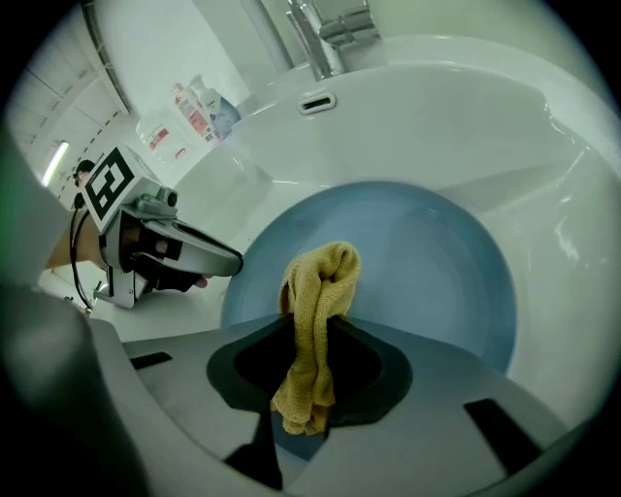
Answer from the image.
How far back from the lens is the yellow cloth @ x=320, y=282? Approx. 9.6 cm.
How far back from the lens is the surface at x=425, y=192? Approx. 11.4 cm.
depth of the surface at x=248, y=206 Approx. 27.5 cm.
